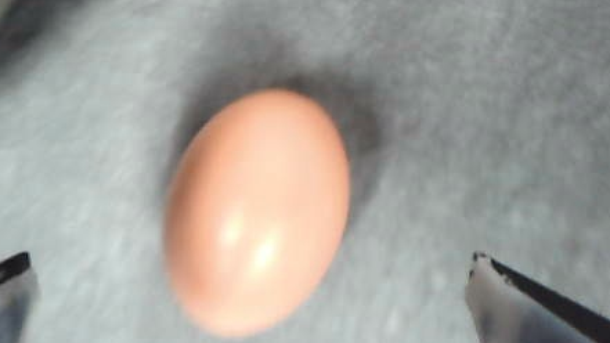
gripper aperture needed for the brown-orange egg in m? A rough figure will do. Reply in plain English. Something like 0.04 m.
